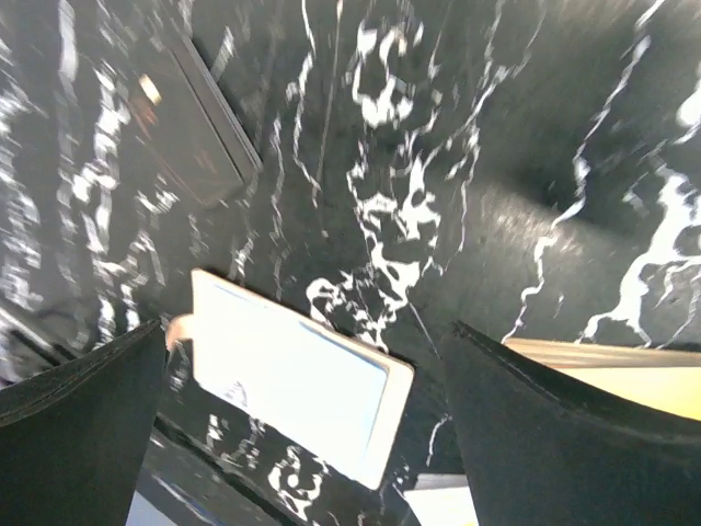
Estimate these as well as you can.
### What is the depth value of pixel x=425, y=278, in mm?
245

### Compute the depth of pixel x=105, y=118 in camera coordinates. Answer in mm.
311

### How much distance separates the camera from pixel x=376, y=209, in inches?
9.6

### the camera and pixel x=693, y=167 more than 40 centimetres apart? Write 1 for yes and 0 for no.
0

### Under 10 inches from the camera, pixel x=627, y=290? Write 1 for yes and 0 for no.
1

